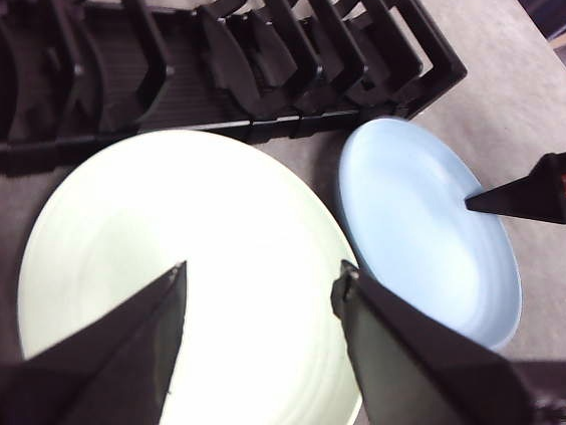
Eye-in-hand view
1. What forward advance puts the fingertips level with the green plate at [187, 234]? Measure in centimeters. Answer in a sentence.
Counting only the direction the gripper points, the green plate at [187, 234] is ahead of the jaw tips by 13.5 cm.
2. Which side would I find the green plate at [187, 234] on relative to my fingers, left or right? Answer in a sentence.
The green plate at [187, 234] is positioned to the gripper's left.
